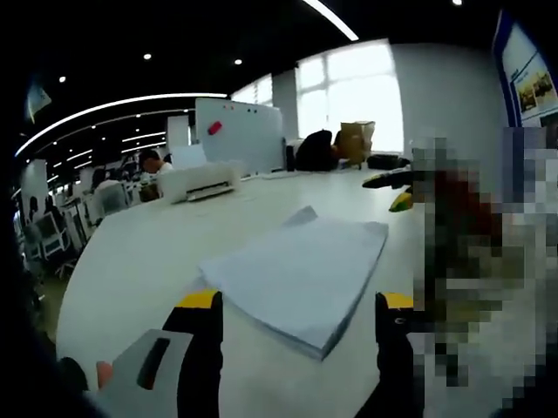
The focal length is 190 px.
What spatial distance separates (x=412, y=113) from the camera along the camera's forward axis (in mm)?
1775

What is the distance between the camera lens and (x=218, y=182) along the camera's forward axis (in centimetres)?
88.3

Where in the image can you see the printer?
[199, 181]

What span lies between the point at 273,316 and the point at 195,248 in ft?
0.759

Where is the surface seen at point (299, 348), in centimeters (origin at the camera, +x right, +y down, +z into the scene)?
(0.4, 12.6, 13.2)

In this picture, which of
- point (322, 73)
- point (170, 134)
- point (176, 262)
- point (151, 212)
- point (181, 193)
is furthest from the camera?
point (170, 134)

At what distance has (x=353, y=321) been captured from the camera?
0.157 m

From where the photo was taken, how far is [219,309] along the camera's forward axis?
90 millimetres

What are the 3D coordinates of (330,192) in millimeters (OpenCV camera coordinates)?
(137, -67, 710)

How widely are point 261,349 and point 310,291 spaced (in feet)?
0.319

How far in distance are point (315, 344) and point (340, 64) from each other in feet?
10.865

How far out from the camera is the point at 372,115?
86.45 inches

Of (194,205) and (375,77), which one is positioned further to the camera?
(375,77)

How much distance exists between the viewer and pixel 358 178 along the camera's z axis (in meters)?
1.027

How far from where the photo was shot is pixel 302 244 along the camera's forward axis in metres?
0.327

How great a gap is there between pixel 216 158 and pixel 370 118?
7.075 feet

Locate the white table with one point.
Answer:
(131, 261)

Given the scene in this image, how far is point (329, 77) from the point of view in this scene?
241.6cm

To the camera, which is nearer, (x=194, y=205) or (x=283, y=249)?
(x=283, y=249)
